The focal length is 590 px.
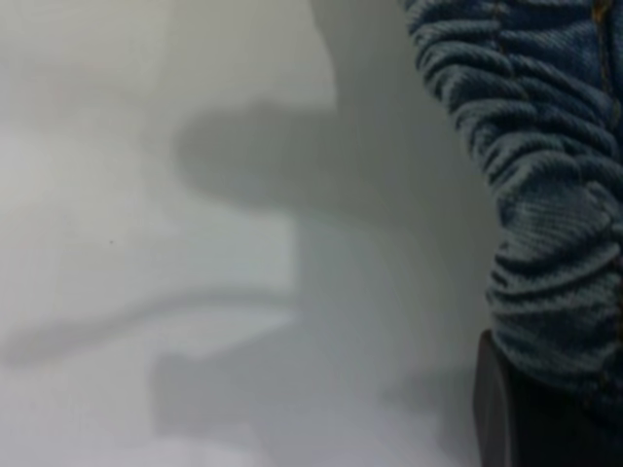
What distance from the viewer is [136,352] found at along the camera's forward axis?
152 mm

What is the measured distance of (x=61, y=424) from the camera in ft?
0.489

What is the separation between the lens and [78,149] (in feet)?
0.500

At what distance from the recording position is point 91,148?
0.153 metres

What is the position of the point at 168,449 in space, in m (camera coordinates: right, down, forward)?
(-0.038, 0.053, 0.151)

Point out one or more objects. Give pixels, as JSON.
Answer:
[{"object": "ruffled waistband", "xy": [544, 194]}]

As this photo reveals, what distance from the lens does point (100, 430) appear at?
15.0 cm

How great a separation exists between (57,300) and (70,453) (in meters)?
0.038

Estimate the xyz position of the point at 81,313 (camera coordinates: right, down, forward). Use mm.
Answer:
(-59, 18, 151)

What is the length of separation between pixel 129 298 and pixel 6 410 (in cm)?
3.9

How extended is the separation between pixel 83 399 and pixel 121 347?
15 mm

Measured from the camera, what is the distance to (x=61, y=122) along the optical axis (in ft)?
0.499

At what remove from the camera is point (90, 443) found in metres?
0.150

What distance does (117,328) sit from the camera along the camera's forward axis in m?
0.151

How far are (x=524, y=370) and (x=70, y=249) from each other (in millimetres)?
110
